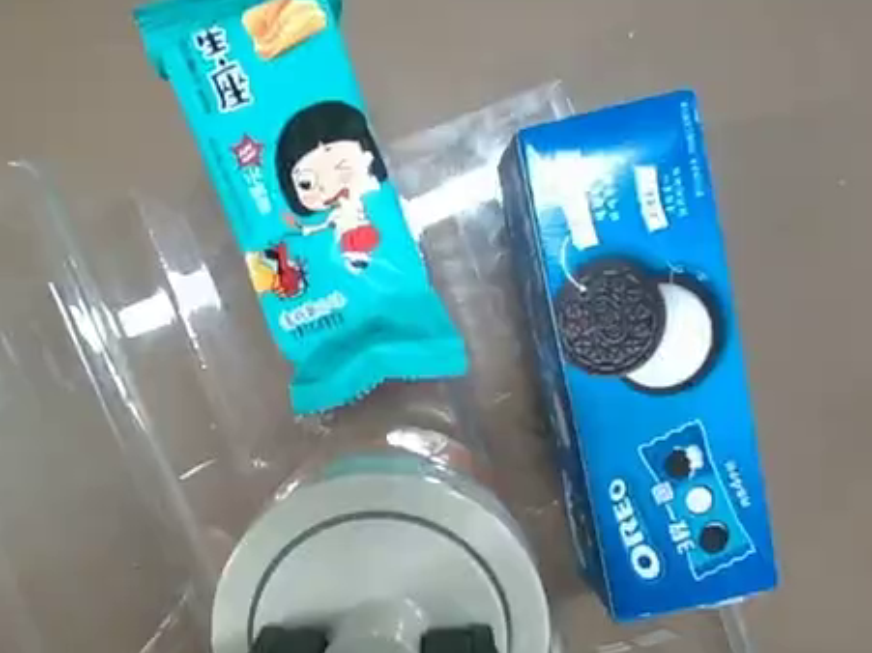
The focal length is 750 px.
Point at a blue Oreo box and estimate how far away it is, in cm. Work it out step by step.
Location: (608, 194)
Opposite edges: (592, 112), (682, 608)
Span in pixels = √((682 − 592)² + (608 − 112)²) = 504 px
Actual span ≈ 17.3 cm
Depth = focal length × actual span / span in pixels = 750 × 17.3 / 504 = 25.7 cm
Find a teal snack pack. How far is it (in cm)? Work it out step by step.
Location: (248, 45)
Opposite edges: (227, 214), (384, 161)
Span in pixels = √((384 − 227)² + (214 − 161)²) = 166 px
Actual span ≈ 4.6 cm
Depth = focal length × actual span / span in pixels = 750 × 4.6 / 166 = 20.8 cm
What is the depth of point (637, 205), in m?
0.248
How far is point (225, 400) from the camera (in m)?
0.334
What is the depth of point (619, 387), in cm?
25.6
